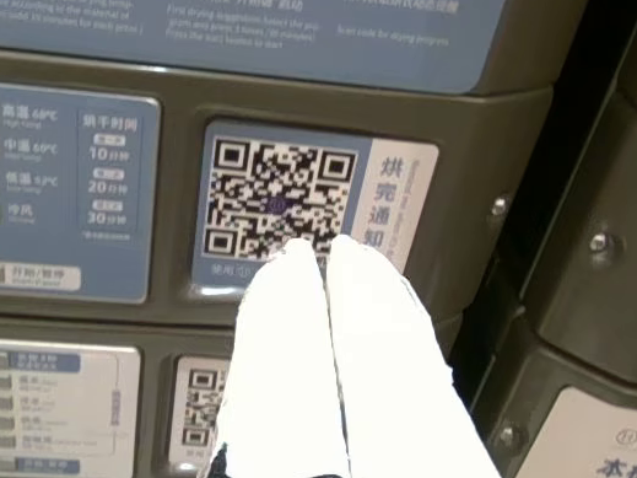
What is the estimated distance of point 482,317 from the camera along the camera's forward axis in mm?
477

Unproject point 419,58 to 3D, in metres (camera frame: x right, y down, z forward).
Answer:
(0.038, -0.070, 0.322)

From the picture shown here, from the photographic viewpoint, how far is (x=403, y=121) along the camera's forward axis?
0.338 m

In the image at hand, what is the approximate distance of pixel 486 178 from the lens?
371 millimetres

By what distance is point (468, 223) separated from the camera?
15.08 inches

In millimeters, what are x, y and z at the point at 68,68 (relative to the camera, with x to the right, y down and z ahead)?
(-96, -65, 303)

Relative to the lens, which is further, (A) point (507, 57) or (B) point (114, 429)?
(B) point (114, 429)

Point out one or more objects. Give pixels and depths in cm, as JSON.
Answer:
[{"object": "QR sticker", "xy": [279, 202], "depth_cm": 35.3}]

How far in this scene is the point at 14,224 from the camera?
337mm

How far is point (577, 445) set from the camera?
17.54 inches

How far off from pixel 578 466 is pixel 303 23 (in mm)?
297

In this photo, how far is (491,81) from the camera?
0.336m

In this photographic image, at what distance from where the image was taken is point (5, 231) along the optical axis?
0.339 metres

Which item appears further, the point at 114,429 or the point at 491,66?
the point at 114,429

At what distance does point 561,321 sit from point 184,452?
21.7cm

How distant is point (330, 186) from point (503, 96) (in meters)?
0.081

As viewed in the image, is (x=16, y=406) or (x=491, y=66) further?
(x=16, y=406)

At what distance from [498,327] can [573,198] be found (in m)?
0.094
